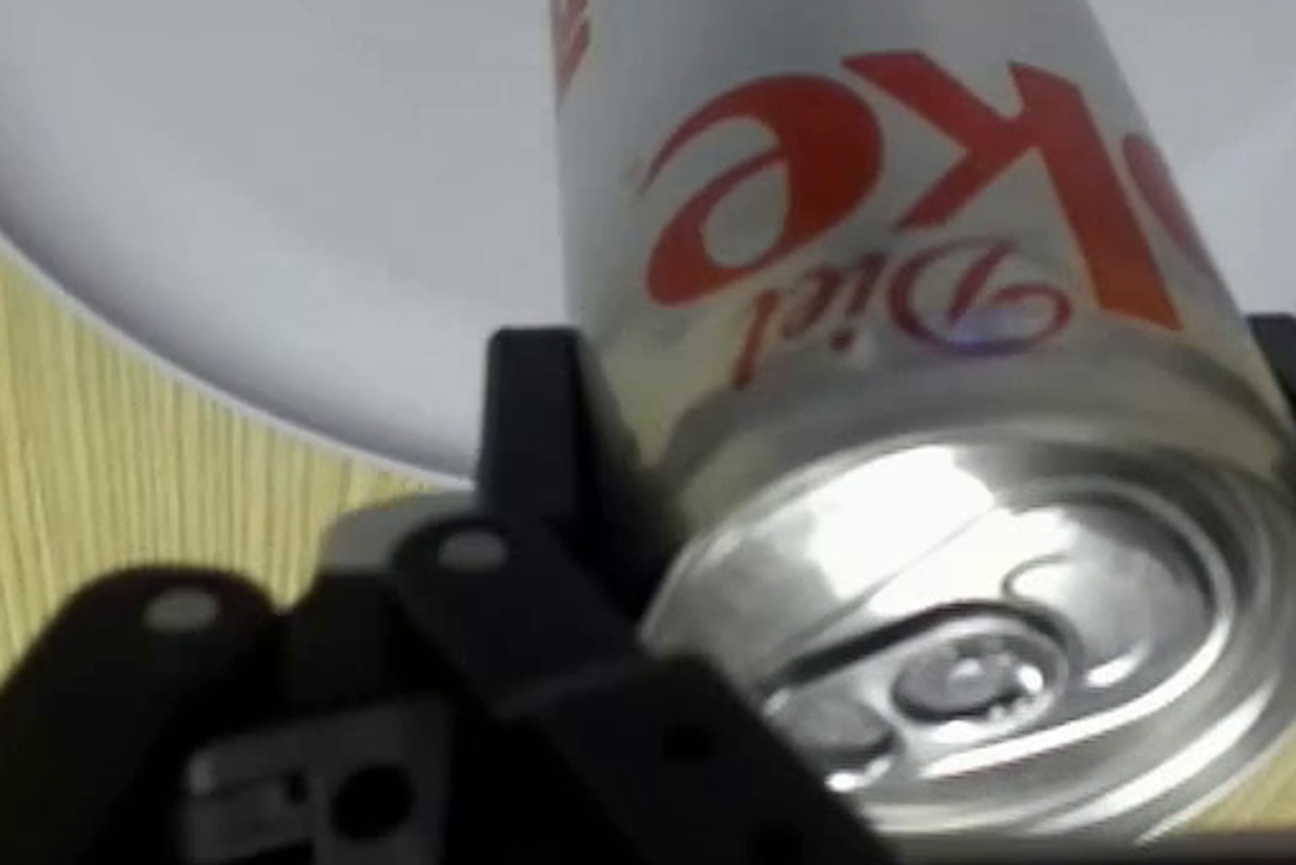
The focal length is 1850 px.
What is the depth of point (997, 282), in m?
0.134
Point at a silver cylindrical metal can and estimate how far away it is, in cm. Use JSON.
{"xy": [952, 404], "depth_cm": 12.6}
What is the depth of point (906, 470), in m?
0.126
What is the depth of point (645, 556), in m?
0.134
